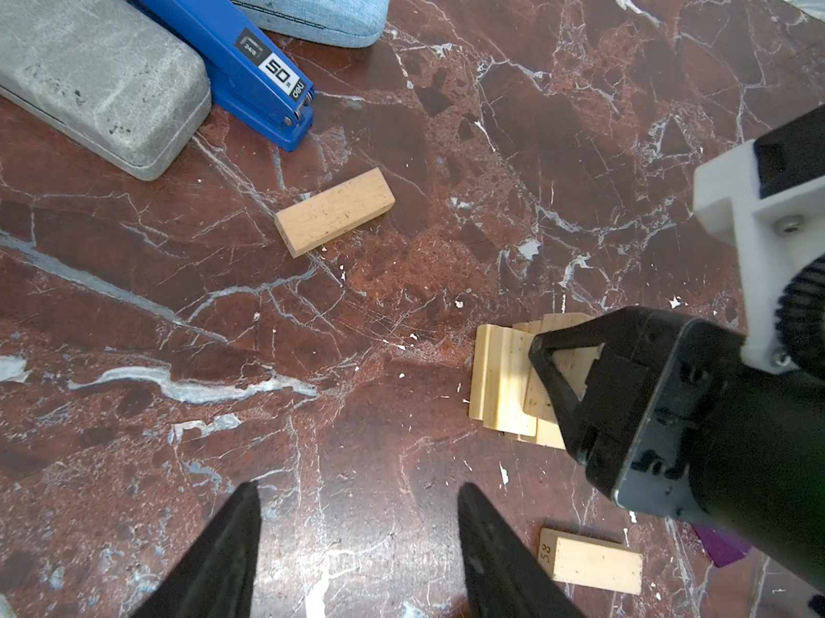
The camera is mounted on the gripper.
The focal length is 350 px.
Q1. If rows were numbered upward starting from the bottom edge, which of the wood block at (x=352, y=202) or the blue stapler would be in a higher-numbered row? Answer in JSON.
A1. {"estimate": "the blue stapler"}

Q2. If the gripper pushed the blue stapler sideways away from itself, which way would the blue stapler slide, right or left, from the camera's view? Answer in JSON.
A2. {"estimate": "left"}

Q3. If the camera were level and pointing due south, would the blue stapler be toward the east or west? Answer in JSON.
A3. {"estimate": "east"}

